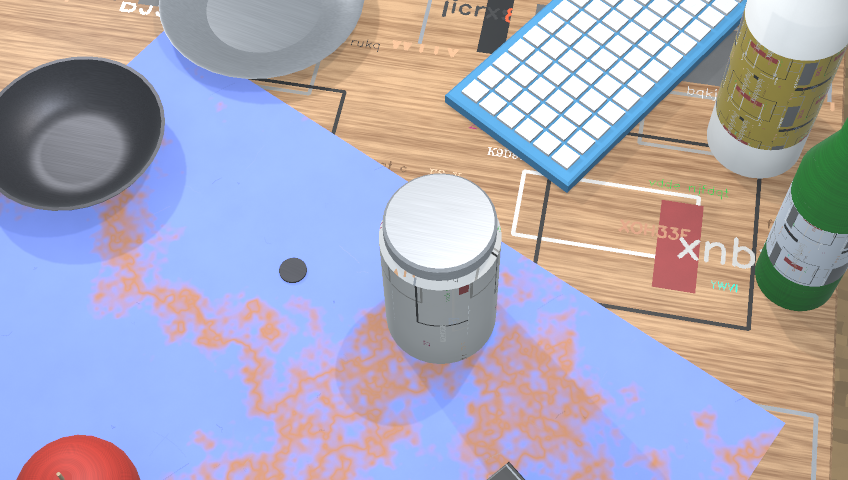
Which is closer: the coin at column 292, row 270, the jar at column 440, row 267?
The jar
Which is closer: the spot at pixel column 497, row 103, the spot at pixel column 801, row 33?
The spot at pixel column 801, row 33
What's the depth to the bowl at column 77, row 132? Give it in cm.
101.7 centimeters
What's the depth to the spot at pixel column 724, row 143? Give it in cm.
97.6 centimeters
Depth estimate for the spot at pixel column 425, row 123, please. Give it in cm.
102.1 centimeters
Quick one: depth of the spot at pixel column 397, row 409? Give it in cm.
89.8 centimeters
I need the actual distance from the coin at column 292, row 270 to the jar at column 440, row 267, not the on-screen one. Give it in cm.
19.4 centimeters
